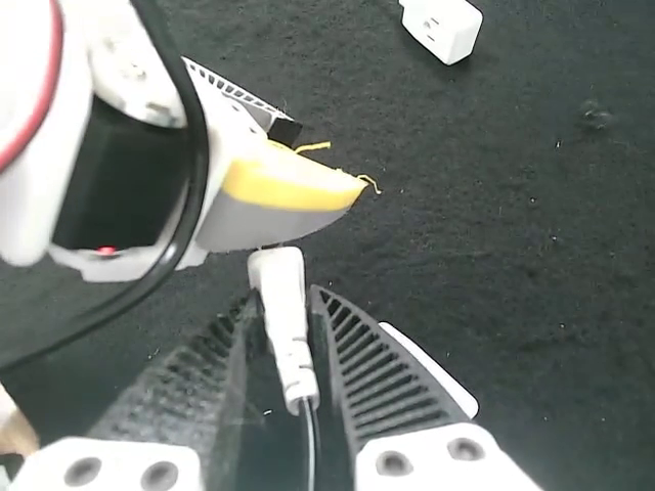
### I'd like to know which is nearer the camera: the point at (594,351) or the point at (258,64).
The point at (594,351)

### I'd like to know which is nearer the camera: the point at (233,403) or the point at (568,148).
The point at (233,403)

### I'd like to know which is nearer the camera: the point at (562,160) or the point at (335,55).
The point at (562,160)

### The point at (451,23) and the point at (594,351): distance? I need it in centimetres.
About 19.1cm

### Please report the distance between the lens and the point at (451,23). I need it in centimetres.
About 26.9cm

